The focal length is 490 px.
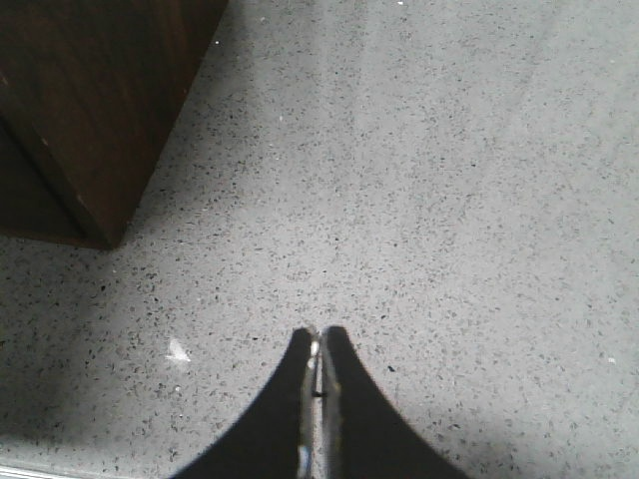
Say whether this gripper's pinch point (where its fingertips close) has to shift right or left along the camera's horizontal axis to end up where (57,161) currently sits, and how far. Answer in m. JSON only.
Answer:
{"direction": "left", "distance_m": 0.116}

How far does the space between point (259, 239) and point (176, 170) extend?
0.08 metres

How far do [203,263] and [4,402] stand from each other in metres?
0.12

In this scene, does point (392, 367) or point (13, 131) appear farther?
point (392, 367)

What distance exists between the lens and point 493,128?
1.146ft

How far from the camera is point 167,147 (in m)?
0.33

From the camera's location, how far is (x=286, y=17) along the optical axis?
1.362ft

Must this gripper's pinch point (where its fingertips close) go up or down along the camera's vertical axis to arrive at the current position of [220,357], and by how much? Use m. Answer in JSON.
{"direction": "down", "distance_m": 0.035}

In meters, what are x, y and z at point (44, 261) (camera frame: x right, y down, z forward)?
(-0.160, 0.019, 0.282)

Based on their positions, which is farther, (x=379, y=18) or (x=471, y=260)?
(x=379, y=18)

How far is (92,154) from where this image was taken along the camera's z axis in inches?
9.48

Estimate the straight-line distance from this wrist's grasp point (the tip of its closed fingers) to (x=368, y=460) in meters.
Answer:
0.05

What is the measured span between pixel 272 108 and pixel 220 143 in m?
0.05

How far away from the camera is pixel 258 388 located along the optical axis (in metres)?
0.25

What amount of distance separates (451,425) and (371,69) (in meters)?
0.26

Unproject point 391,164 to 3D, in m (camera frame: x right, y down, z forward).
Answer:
(0.046, -0.044, 0.330)

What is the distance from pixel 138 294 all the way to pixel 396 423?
22.7 centimetres

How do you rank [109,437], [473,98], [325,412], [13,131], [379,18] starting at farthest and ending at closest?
1. [379,18]
2. [473,98]
3. [109,437]
4. [13,131]
5. [325,412]

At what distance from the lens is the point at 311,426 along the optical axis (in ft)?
0.29

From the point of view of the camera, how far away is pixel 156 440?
0.766ft

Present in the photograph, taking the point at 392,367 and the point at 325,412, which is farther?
the point at 392,367

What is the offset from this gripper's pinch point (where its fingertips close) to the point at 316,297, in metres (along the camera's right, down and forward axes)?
(-0.005, 0.007, 0.158)

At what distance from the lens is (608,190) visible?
1.048ft

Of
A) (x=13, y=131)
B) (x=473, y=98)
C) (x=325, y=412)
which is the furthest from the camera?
(x=473, y=98)

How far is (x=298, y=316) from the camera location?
0.27 meters

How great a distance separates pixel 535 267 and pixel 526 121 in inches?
4.80

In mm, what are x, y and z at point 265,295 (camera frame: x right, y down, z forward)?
(-33, 38, 275)
